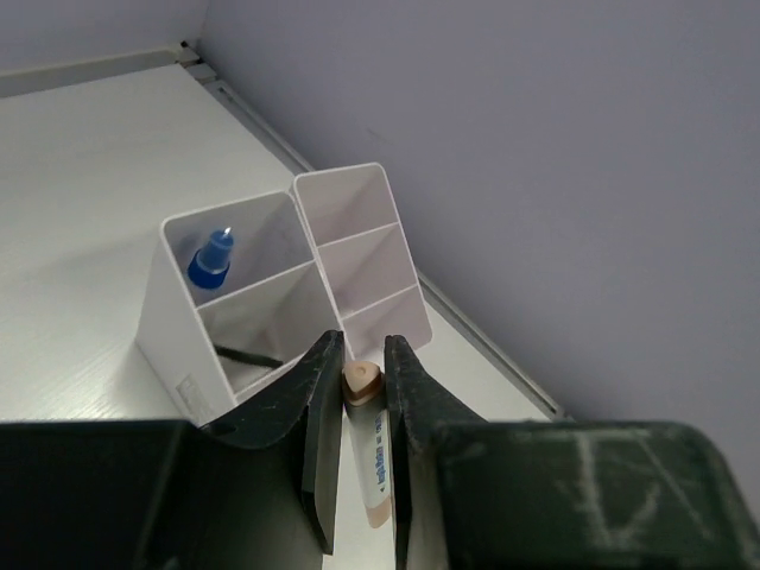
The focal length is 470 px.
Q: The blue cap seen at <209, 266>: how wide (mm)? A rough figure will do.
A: Roughly 19 mm.
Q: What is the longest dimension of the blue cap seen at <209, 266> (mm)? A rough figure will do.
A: Best guess, 40 mm.
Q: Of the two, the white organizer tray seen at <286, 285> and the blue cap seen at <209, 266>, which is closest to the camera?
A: Going with the blue cap.
